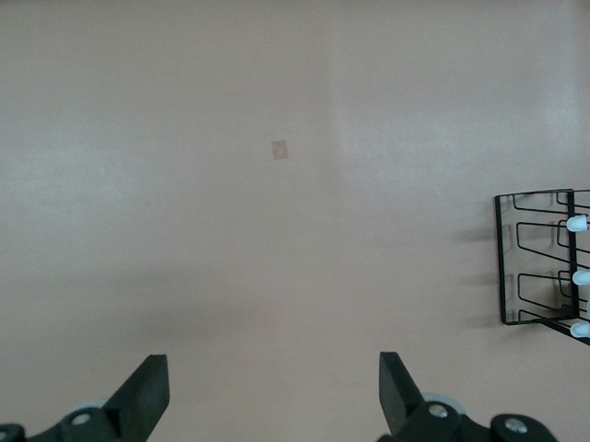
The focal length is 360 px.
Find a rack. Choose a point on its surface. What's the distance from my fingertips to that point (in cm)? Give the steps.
Where the fingertips would meet: at (275, 359), depth ≈ 16.4 cm
Rack: at (541, 255), depth ≈ 61.4 cm
Forward = object depth - fingertip depth = 61.4 - 16.4 = 45.0 cm
Right of the fingertips ≈ 43.3 cm
Down from the fingertips ≈ -0.9 cm
Straight-line distance = √(forward² + right² + down²) = √(45.0² + 43.3² + (-0.9)²) = 62.5 cm
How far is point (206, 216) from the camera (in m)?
0.595
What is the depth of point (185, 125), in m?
0.585
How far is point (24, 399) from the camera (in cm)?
60.4
